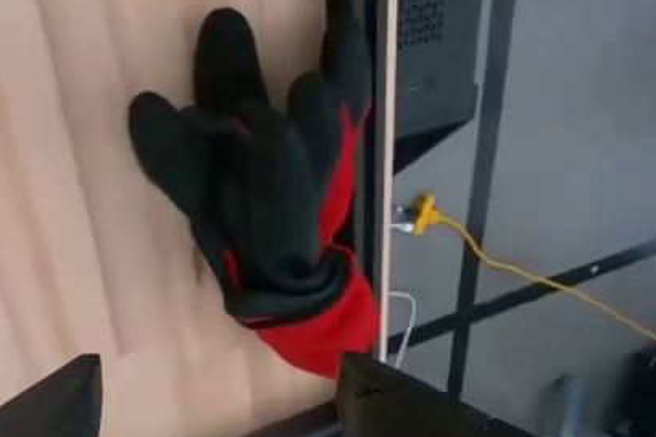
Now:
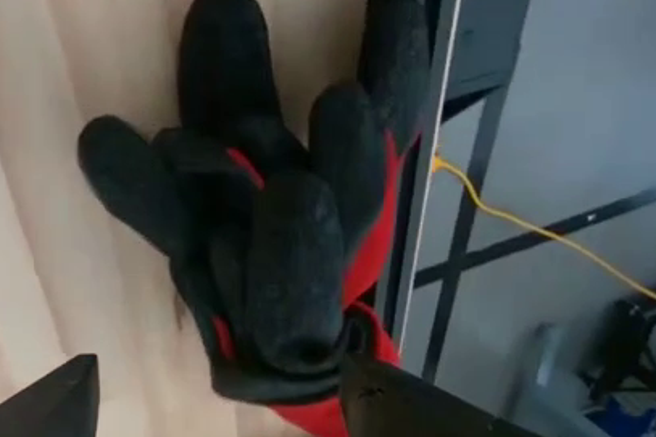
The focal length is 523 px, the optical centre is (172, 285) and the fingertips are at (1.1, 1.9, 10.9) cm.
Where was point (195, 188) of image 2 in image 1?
[208, 152]
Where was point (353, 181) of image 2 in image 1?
[318, 133]
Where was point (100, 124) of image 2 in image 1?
[142, 95]
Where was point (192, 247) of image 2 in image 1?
[207, 198]
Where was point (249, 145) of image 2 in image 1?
[244, 113]
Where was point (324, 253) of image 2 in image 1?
[299, 180]
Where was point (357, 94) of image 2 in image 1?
[319, 79]
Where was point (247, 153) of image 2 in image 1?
[244, 121]
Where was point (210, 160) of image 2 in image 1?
[217, 124]
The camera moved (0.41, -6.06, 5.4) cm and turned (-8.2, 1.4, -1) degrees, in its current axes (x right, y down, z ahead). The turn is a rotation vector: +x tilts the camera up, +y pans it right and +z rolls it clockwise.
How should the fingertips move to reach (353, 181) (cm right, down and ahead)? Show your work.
Match in image 1: (318, 133)
Lens distortion: small
With the camera's turn undone = (318, 133) rotated by (8.2, -1.4, 1) degrees = (315, 52)
Shift in y = 52 − 181 = -129 px
Pixels from centre = 52 − 285 = -233 px
Depth = (focal length × move down − pixels from centre × move ahead) / shift = (523 × (-6.06) − (-233) × 5.4) / (-129) = (-3169.38 − (-1258.2)) / (-129) = -1911.18 / (-129) = 14.8 cm
Right of the camera = (x − centre x) × depth / focal length = (353 − 172) × 14.8 / 523 = 5.1 cm
Down from the camera = (y − centre y) × depth / focal length = (181 − 285) × 14.8 / 523 = -2.9 cm
From the fingertips = (right, down, depth) − fingertips = (5.1, -2.9, 14.8) − (1.1, 1.9, 10.9) = (4.0, -4.8, 3.9) cm
Would closing now pinch that exact spot? no
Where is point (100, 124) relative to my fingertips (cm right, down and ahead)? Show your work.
Match in image 1: (142, 95)
Lens distortion: small
With the camera's turn undone = (142, 95) rotated by (8.2, -1.4, 1) degrees = (131, 4)
Shift in y = 4 − 124 = -120 px
Pixels from centre = 4 − 285 = -281 px
Depth = (focal length × move down − pixels from centre × move ahead) / shift = (523 × (-6.06) − (-281) × 5.4) / (-120) = (-3169.38 − (-1517.4)) / (-120) = -1651.98 / (-120) = 13.8 cm
Right of the camera = (x − centre x) × depth / focal length = (100 − 172) × 13.8 / 523 = -1.9 cm
Down from the camera = (y − centre y) × depth / focal length = (124 − 285) × 13.8 / 523 = -4.2 cm
From the fingertips = (right, down, depth) − fingertips = (-1.9, -4.2, 13.8) − (1.1, 1.9, 10.9) = (-3.0, -6.1, 2.9) cm
Would closing now pinch that exact spot? no
